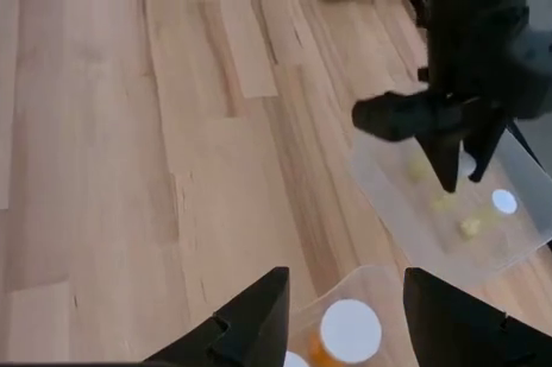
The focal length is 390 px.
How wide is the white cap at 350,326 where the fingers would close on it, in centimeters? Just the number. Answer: 4.4
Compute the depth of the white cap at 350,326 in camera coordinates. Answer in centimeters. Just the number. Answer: 27.5
